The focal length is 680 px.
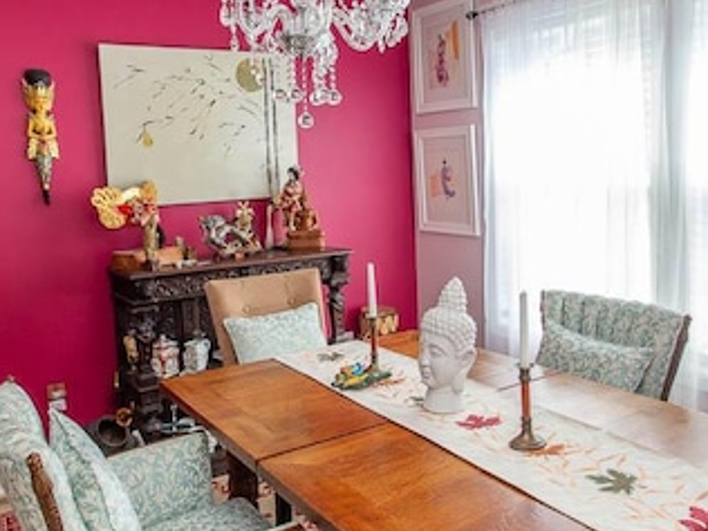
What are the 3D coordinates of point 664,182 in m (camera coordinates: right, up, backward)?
(1.26, 0.34, -2.79)

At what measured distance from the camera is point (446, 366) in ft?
6.10

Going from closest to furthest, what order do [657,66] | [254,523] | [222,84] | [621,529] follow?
[621,529], [254,523], [657,66], [222,84]

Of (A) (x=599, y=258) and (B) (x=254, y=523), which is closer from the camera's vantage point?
(B) (x=254, y=523)

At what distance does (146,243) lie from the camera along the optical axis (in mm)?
3166

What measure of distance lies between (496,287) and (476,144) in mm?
801

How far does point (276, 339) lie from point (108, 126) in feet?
4.66

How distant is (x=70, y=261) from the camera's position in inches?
128

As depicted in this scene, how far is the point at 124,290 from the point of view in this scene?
317 cm

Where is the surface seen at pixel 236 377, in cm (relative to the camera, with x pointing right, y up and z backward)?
(-40, -37, -232)

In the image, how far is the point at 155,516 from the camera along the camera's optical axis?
2.00 meters

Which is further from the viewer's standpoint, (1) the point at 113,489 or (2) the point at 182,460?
(2) the point at 182,460

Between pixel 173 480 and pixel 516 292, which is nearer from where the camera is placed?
pixel 173 480

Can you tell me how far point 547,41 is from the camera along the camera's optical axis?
10.6 ft

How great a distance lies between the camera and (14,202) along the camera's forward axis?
309 cm

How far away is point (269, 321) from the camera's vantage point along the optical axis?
2.73 meters

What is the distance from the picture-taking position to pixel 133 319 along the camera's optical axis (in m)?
3.18

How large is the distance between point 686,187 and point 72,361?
9.38 ft

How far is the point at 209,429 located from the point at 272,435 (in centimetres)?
22

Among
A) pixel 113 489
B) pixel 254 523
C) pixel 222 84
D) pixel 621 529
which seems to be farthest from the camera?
pixel 222 84

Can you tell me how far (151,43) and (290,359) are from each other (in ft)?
6.13

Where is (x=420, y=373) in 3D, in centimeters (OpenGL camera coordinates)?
(20, -32, -208)

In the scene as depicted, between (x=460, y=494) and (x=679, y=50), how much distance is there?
2071mm
